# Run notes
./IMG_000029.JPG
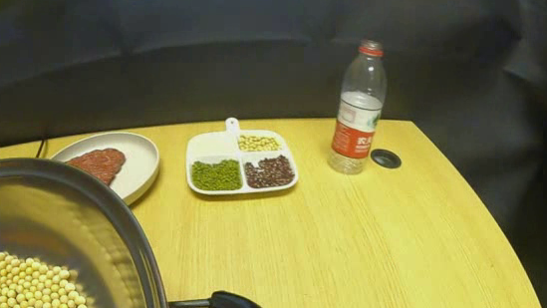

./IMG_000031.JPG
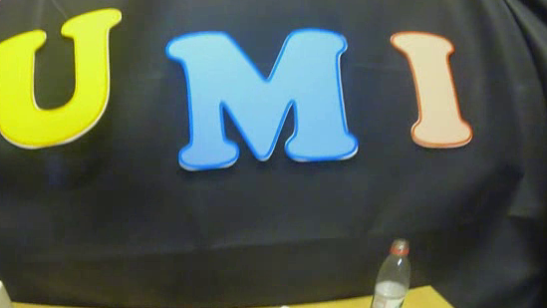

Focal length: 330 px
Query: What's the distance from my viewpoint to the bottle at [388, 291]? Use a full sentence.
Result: The bottle at [388, 291] appears at a camera distance of 50.0 cm.
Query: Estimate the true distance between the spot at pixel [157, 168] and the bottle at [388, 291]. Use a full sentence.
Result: The segment joining the spot at pixel [157, 168] and the bottle at [388, 291] has a length of 50.2 cm.
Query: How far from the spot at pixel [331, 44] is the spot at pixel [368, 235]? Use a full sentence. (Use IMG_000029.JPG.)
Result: Between the spot at pixel [368, 235] and the spot at pixel [331, 44], the distance is 38.2 cm.
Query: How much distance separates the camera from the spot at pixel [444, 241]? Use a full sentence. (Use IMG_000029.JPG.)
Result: Looking through the camera, the spot at pixel [444, 241] is about 38.6 cm away.
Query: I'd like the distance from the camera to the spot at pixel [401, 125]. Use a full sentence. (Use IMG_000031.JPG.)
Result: The spot at pixel [401, 125] sits 63.2 cm from the camera.
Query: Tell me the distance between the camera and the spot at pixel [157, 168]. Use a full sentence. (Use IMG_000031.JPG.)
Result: The camera is separated from the spot at pixel [157, 168] by 58.2 cm.
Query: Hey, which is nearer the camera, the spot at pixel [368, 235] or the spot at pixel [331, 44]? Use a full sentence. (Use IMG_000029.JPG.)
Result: Comparing how far the spot at pixel [368, 235] and the spot at pixel [331, 44] are from the camera, the nearer is the spot at pixel [368, 235].
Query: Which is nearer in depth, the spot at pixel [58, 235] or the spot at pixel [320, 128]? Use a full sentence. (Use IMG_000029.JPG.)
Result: Of the spot at pixel [320, 128] and the spot at pixel [58, 235], the one nearer the lens is the spot at pixel [58, 235].
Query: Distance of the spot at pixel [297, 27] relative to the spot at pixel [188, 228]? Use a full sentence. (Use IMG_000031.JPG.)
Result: From the spot at pixel [188, 228] to the spot at pixel [297, 27] it is 50.9 cm.
